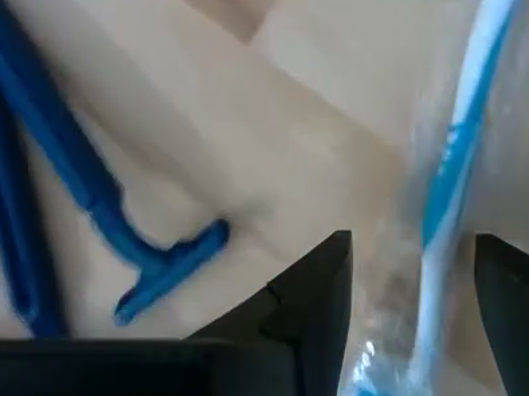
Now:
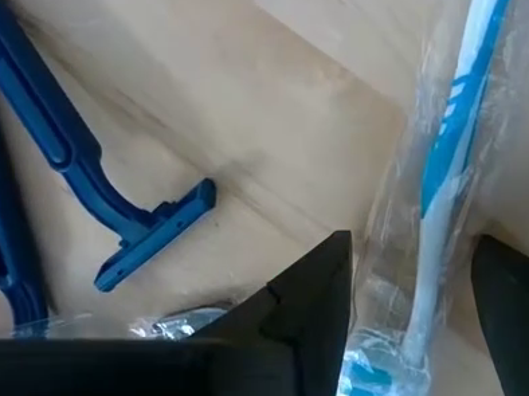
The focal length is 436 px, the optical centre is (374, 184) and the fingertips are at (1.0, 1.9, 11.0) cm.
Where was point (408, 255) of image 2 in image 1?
[410, 287]
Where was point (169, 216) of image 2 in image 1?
[186, 253]
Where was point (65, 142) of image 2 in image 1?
[91, 186]
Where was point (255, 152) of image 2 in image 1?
[266, 194]
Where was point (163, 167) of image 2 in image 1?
[181, 209]
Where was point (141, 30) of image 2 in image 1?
[164, 82]
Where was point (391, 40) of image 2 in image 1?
[390, 94]
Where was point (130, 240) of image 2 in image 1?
[148, 276]
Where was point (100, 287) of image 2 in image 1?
[117, 322]
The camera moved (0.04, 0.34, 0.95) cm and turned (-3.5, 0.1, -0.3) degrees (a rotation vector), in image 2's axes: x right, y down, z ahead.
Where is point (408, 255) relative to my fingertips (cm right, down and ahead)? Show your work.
In image 1: (410, 287)
Lens distortion: small
Corrected for the turn = (410, 287) rotated by (3.5, -0.1, 0.3) degrees = (408, 259)
Shift in y = 259 - 255 = 4 px, too small to triangulate
Estimated depth ≈ 10.9 cm
Right of the camera = (x - centre x) * depth / focal length = (408 - 374) * 10.9 / 436 = 0.9 cm
Down from the camera = (y - centre y) * depth / focal length = (255 - 184) * 10.9 / 436 = 1.8 cm
From the fingertips = (right, down, depth) - fingertips = (0.9, 1.8, 10.9) - (1.0, 1.9, 11.0) = (-0.1, -0.1, -0.1) cm
Is that point where the fingertips would close? yes
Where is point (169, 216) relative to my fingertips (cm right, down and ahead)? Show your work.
In image 1: (186, 253)
Lens distortion: small
Corrected for the turn = (186, 253) rotated by (3.5, -0.1, 0.3) degrees = (186, 225)
Shift in x = 186 - 169 = 17 px
Pixels from centre = 186 - 374 = -188 px
Depth = (focal length * move right - pixels from centre * move ahead) / shift = (436 * 0.04 - (-188) * 0.95) / 17 = (17.44 - (-178.6)) / 17 = 196.04 / 17 = 11.5 cm
Right of the camera = (x - centre x) * depth / focal length = (169 - 374) * 11.5 / 436 = -5.4 cm
Down from the camera = (y - centre y) * depth / focal length = (216 - 184) * 11.5 / 436 = 0.8 cm
From the fingertips = (right, down, depth) - fingertips = (-5.4, 0.8, 11.5) - (1.0, 1.9, 11.0) = (-6.4, -1.1, 0.5) cm
Is that point where the fingertips would close? no
